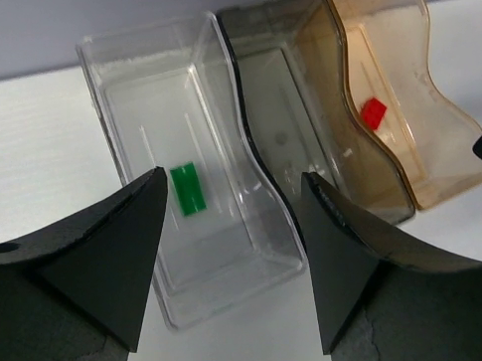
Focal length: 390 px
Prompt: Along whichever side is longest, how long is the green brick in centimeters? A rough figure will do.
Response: 3 centimeters

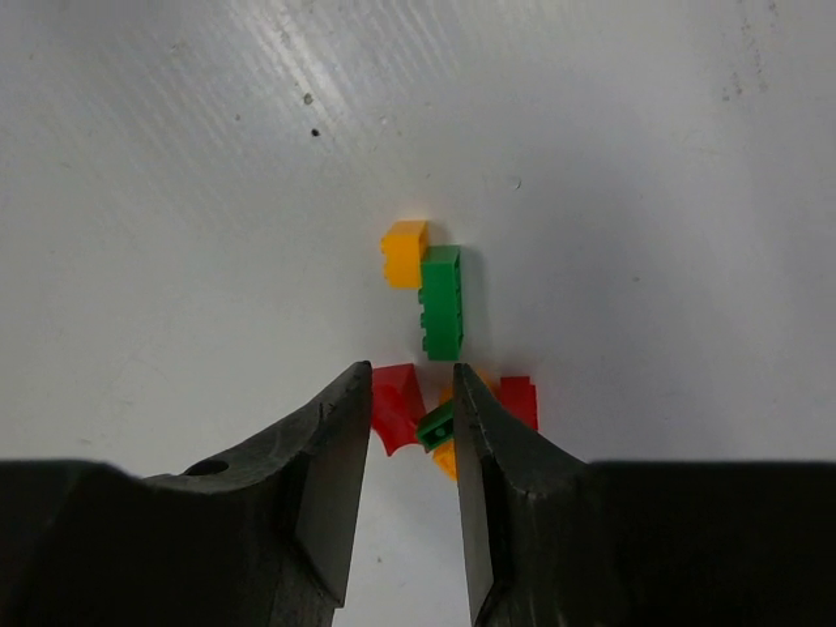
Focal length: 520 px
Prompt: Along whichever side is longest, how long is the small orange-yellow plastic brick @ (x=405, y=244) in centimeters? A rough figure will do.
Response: 2 centimeters

